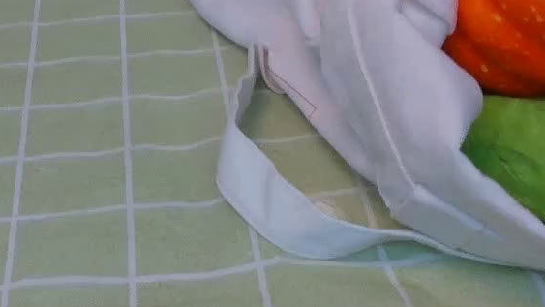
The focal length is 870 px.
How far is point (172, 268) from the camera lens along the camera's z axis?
1.071 feet

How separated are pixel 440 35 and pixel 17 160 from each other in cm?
18.2

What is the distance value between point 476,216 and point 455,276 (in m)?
0.043

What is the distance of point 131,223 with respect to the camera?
345 millimetres

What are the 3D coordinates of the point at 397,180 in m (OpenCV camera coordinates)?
(0.042, 0.010, 0.310)

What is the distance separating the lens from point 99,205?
0.353 m

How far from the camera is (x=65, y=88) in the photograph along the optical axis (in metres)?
0.419

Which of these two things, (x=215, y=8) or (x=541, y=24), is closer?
(x=541, y=24)

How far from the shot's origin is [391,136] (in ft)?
1.004

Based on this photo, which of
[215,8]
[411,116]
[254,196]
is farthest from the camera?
[215,8]

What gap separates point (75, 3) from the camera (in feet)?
1.588

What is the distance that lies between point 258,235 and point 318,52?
0.251 feet

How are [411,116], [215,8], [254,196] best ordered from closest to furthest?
1. [411,116]
2. [254,196]
3. [215,8]

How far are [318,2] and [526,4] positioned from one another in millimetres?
85

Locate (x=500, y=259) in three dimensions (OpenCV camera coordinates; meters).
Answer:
(0.077, 0.036, 0.312)

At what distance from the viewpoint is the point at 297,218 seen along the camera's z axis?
1.081 ft

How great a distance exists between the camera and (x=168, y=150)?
383mm

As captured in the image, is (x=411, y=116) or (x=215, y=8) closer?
(x=411, y=116)

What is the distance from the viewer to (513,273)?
33.2 cm

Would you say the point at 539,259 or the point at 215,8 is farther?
the point at 215,8

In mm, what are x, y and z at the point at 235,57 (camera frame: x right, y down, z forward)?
(-19, -48, 444)

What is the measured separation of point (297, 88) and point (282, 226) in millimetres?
82
